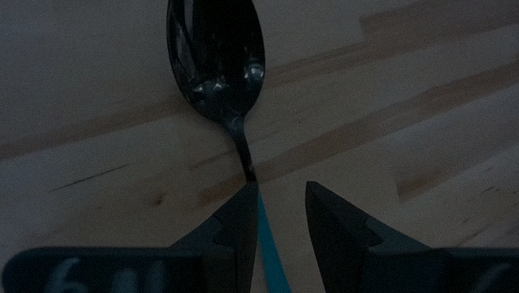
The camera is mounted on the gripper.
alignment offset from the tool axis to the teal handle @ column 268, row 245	0.7cm to the left, then 3.5cm down
